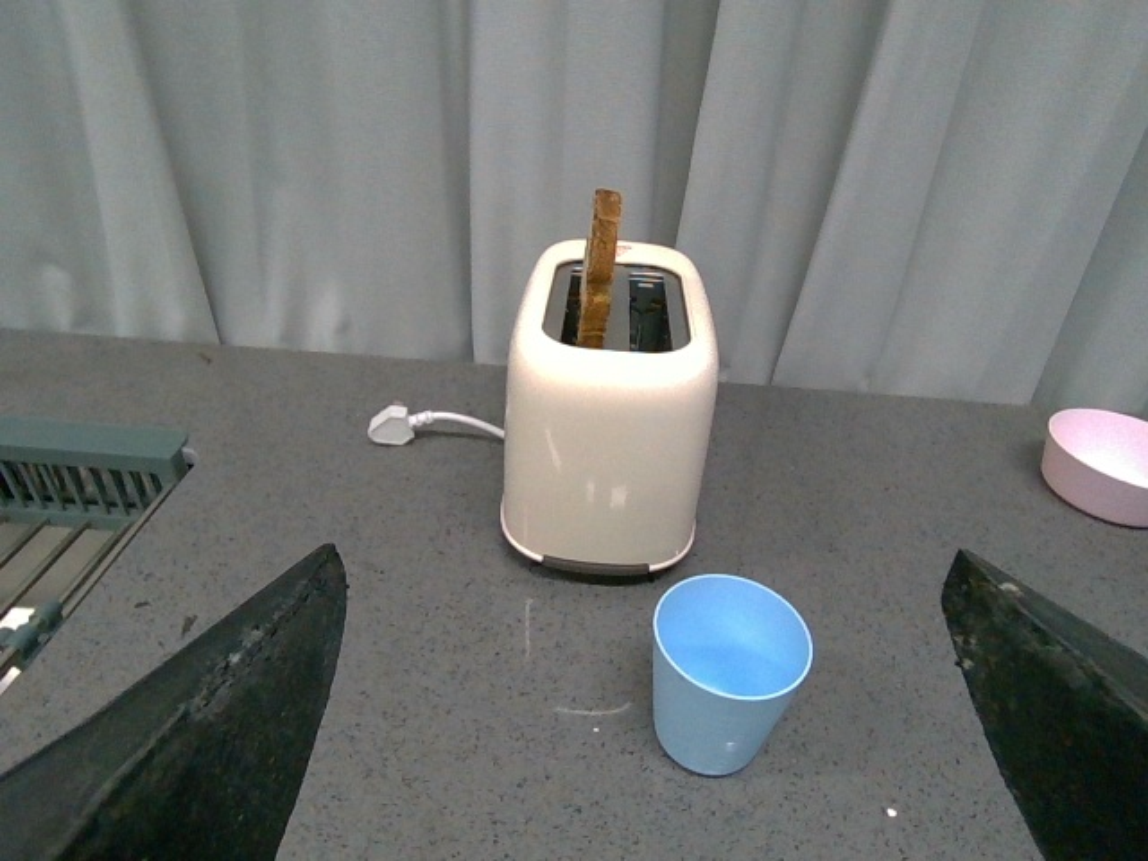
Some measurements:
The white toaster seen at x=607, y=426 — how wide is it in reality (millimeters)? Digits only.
123

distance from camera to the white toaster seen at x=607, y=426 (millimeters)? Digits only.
416

